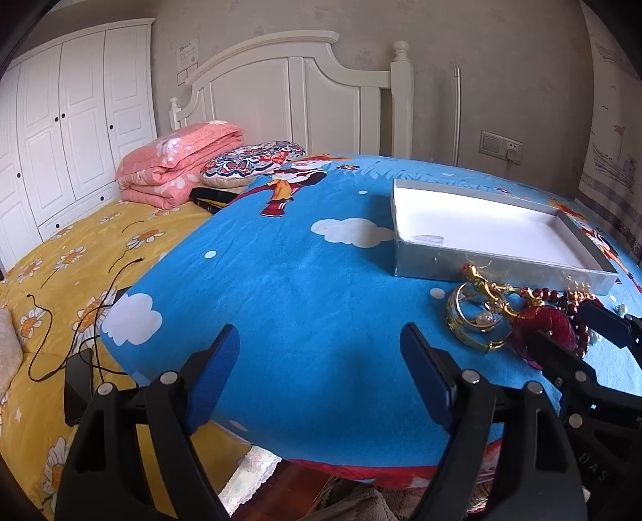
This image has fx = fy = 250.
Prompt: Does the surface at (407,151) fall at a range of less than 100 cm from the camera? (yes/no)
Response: Yes.

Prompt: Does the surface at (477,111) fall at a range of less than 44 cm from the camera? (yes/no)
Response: No.

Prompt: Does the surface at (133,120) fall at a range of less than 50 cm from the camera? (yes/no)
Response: No.

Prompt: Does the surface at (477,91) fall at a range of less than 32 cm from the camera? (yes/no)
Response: No.

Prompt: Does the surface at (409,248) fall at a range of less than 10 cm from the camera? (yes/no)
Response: No.

